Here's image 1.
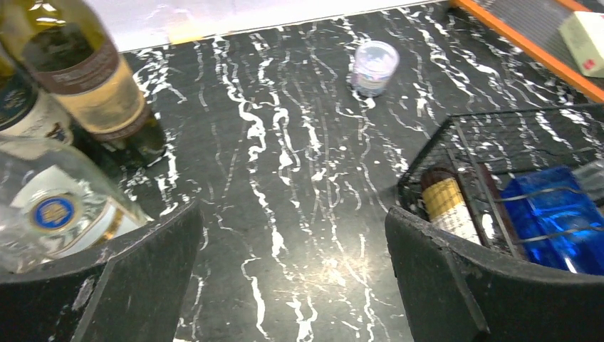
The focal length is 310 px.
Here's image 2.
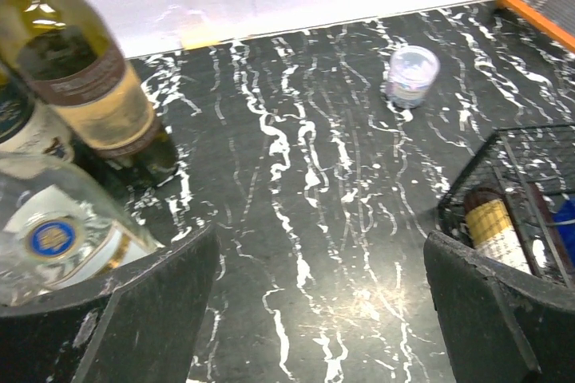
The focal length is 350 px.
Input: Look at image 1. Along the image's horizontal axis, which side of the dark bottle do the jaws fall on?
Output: right
